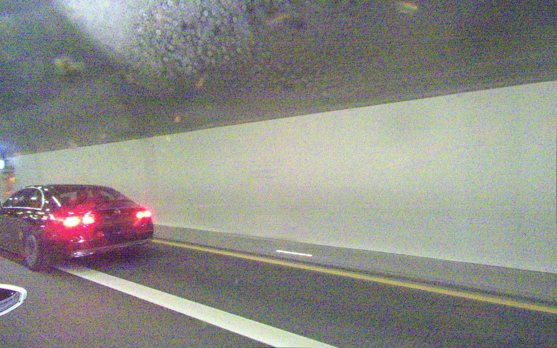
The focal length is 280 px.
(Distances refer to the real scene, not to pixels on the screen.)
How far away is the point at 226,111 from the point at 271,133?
5.03 feet

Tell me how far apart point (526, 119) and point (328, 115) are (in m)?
3.52

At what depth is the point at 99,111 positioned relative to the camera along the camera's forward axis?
35.6 ft

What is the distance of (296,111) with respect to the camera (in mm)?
6899

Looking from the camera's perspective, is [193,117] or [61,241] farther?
[193,117]

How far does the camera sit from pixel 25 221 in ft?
17.0

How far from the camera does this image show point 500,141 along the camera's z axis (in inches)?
199

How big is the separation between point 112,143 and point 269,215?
7930 mm

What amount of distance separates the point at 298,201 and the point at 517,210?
4.31 meters

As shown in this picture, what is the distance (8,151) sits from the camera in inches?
689

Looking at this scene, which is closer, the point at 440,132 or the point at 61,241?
the point at 61,241

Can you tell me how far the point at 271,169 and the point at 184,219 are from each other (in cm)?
363

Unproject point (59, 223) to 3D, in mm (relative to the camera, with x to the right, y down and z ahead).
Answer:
(-3417, 664, 4425)

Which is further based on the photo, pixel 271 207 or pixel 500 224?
pixel 271 207

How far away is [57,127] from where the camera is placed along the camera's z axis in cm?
1314

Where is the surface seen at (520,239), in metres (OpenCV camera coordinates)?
(4.10, 0.99, 4.83)

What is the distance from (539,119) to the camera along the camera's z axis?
4.73 m

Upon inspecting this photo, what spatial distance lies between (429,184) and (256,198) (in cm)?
424

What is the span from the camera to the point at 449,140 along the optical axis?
17.9ft

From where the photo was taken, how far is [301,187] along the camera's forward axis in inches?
284

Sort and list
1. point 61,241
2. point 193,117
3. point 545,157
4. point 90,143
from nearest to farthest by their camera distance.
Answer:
1. point 61,241
2. point 545,157
3. point 193,117
4. point 90,143

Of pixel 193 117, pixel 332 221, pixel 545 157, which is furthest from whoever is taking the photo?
pixel 193 117

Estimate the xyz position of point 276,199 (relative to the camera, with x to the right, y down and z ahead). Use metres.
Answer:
(-0.06, 0.51, 7.54)
